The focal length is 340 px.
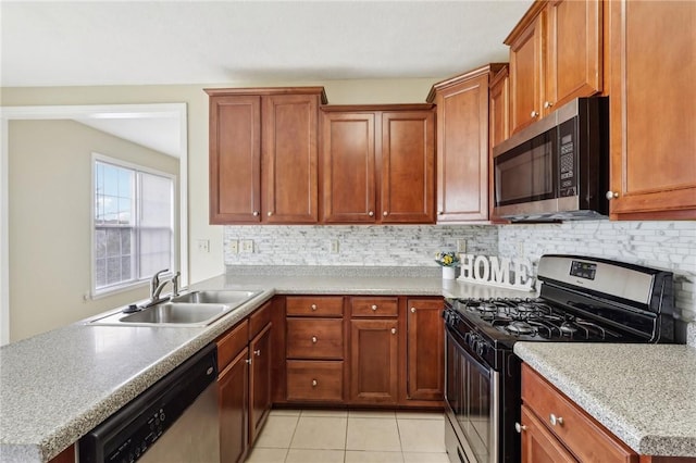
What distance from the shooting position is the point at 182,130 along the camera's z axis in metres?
2.91

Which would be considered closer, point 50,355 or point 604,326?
point 50,355

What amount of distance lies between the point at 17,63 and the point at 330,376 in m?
3.26

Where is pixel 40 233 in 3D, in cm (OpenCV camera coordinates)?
(-313, 2, 346)

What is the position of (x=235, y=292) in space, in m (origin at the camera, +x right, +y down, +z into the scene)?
(-0.73, 0.40, 2.22)

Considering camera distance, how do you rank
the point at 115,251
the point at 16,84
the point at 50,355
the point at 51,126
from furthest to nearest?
the point at 115,251 > the point at 51,126 > the point at 16,84 > the point at 50,355

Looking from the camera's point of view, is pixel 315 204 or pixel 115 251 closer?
pixel 315 204

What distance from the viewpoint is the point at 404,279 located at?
270 centimetres

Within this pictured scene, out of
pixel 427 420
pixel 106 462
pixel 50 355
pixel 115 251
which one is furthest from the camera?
pixel 115 251

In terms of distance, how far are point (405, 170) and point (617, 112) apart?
1498 mm

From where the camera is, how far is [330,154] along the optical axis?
259cm

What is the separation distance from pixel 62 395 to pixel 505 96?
2.40m

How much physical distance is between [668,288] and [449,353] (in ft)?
3.36

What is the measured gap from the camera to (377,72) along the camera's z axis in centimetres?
272

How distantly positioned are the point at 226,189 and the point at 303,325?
1183 mm

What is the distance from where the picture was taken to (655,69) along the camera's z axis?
3.29ft

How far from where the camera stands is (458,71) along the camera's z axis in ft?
8.98

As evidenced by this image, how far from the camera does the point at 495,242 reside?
2.85 meters

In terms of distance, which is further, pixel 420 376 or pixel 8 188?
pixel 8 188

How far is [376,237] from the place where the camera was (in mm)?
2889

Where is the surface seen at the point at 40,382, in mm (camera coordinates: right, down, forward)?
(-834, 409, 924)

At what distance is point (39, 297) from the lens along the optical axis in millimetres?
3410

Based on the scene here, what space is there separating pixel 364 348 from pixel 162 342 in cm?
143
